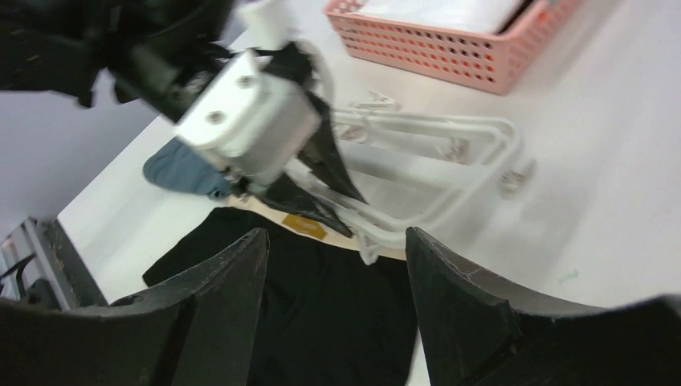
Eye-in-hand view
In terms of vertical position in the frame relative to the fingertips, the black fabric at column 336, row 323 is further down.
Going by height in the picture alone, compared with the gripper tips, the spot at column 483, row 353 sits lower.
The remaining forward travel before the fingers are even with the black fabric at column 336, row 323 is 3.0 centimeters.
